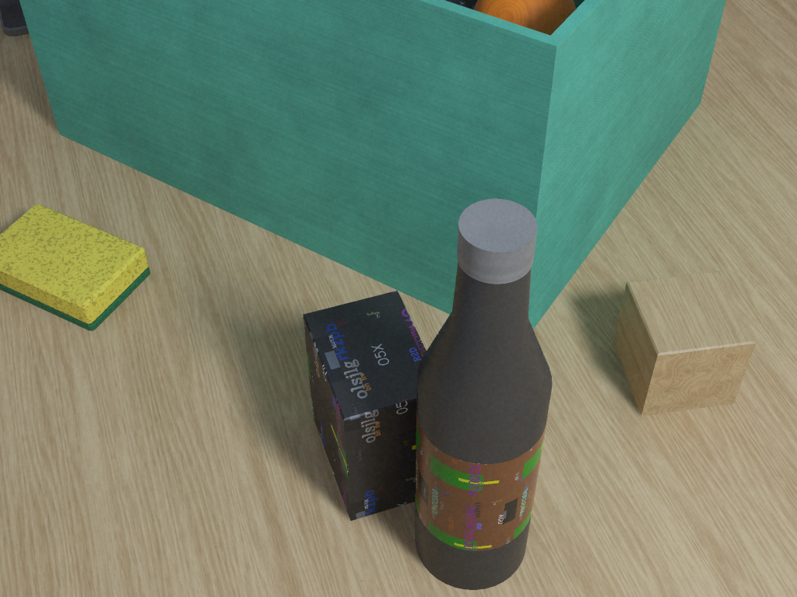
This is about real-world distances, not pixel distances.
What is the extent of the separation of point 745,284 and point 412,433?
286 millimetres

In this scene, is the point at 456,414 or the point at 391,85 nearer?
the point at 456,414

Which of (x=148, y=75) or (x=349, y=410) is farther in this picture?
(x=148, y=75)

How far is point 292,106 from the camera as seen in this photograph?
641 mm

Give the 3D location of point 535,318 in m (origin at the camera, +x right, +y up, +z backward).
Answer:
(0.087, -0.013, -0.670)

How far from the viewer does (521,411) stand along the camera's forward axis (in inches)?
17.72

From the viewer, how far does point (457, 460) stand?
0.470m

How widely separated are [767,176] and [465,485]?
1.372 ft

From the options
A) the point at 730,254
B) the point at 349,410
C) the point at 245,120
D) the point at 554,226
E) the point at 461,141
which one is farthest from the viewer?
the point at 730,254

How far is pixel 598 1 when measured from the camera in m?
0.532

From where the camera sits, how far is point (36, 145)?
80.5 cm

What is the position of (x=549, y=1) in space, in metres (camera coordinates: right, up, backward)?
(0.088, 0.174, -0.618)

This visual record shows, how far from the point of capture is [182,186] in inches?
30.08

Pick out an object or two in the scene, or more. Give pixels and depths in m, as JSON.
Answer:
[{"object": "bottle", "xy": [482, 407], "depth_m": 0.445}]

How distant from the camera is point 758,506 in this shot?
1.920ft

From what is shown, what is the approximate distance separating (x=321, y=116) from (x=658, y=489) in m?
0.290

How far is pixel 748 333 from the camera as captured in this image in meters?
0.596

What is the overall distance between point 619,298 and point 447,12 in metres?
0.249
